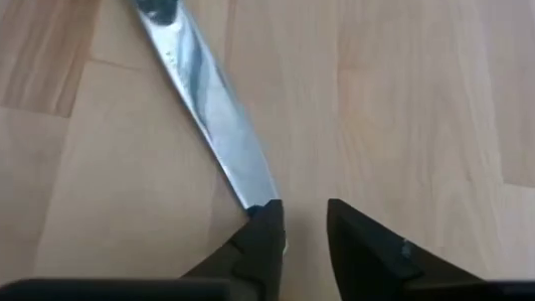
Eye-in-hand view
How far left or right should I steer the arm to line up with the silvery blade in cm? From here, 3.7 cm left.
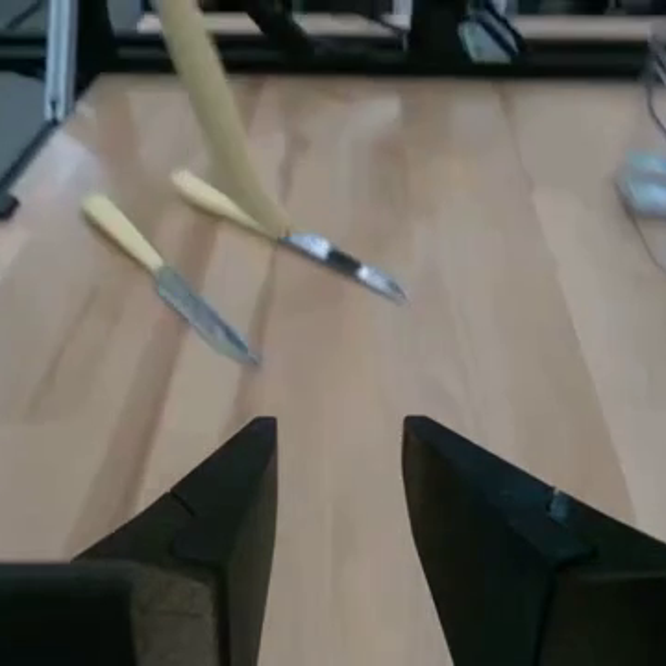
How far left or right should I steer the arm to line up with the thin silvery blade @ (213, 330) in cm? From here, 5.1 cm left.
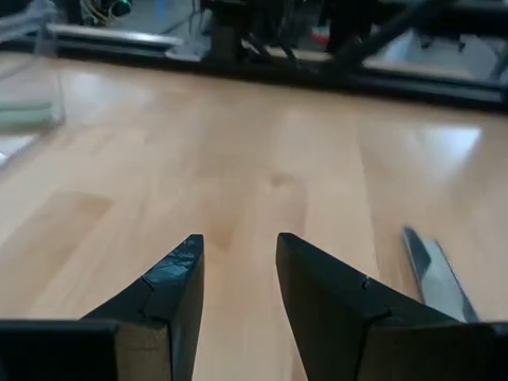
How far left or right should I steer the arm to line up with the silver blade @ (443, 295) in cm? From here, 12.8 cm right.
